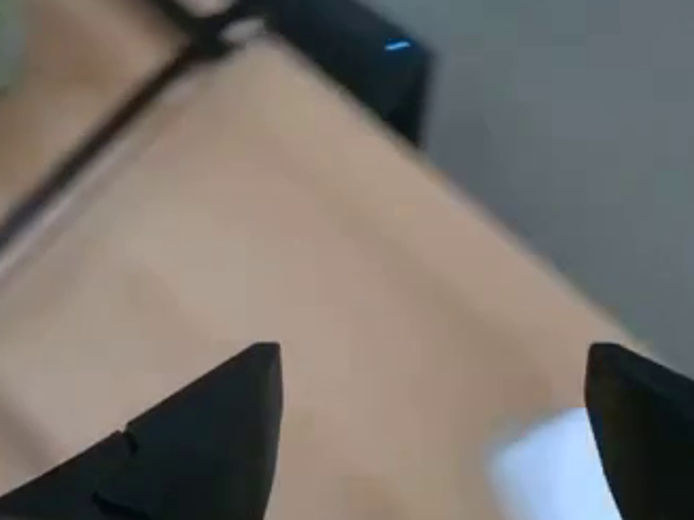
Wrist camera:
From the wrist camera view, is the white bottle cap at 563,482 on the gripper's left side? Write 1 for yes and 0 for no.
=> 0
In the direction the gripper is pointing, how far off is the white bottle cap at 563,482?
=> 137 mm.
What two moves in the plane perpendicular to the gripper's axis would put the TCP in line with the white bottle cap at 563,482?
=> 66 mm right / 134 mm down.
